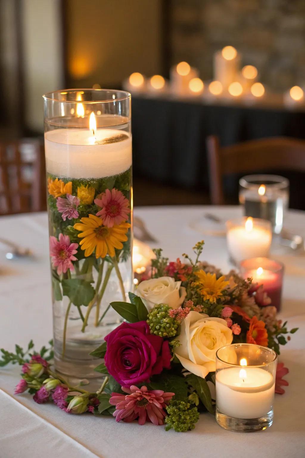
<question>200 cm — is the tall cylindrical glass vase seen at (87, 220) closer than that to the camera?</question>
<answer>Yes</answer>
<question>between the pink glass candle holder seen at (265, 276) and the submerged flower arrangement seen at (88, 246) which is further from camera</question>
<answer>The pink glass candle holder</answer>
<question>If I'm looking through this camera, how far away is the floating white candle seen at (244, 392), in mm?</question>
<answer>932 mm</answer>
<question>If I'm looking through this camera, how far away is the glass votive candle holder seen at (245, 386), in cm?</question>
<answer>94 cm</answer>
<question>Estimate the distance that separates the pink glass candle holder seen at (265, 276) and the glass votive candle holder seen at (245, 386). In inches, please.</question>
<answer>14 in</answer>
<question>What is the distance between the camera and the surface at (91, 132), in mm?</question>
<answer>1025 mm</answer>
